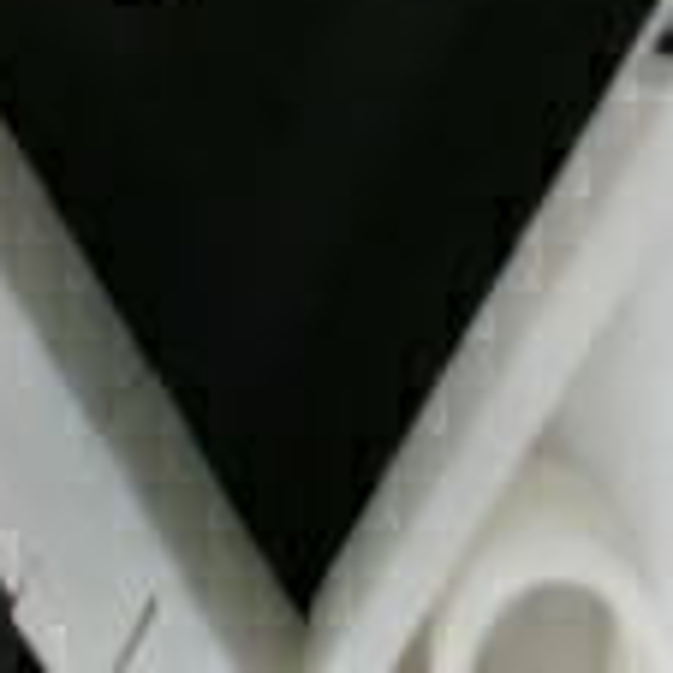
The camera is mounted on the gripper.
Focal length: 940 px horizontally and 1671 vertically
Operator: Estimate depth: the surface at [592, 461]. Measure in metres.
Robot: 0.154 m
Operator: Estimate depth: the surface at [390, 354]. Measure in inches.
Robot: 6.2 in
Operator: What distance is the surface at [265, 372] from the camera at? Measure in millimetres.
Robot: 159 mm
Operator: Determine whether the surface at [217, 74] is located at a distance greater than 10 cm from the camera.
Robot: Yes
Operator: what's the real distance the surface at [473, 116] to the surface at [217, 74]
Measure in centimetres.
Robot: 4.1 cm
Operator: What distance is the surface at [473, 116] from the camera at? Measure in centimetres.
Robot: 15.2 cm
